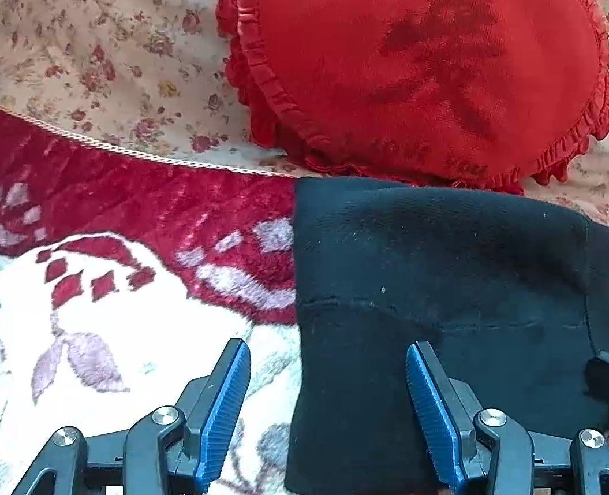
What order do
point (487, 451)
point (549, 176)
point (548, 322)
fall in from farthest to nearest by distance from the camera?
point (549, 176), point (548, 322), point (487, 451)

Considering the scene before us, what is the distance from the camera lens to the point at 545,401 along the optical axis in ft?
0.388

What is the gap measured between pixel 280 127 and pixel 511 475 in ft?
1.134

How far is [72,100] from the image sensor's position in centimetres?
36.3

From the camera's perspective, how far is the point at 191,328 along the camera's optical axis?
0.183m

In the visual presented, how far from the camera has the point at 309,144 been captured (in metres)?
0.330

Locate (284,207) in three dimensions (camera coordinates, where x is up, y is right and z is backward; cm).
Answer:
(2.8, -1.4, -25.0)

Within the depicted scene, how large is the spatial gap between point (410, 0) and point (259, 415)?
0.304m

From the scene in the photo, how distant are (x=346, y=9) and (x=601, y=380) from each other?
298mm

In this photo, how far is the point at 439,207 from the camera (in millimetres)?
164

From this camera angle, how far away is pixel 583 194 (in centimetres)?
37.3

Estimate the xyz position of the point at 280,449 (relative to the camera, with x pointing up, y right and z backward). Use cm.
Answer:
(-9.3, -1.2, -14.6)

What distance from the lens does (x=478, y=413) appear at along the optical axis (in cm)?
7.4

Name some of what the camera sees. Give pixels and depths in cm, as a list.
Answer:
- red heart-shaped cushion (418,31): 23.8 cm
- pants (447,280): 15.3 cm
- flowered bedding (100,31): 35.1 cm

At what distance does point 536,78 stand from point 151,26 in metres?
0.427

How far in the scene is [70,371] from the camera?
0.556 feet

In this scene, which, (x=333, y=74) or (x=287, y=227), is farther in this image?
(x=333, y=74)

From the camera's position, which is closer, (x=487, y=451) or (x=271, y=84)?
(x=487, y=451)
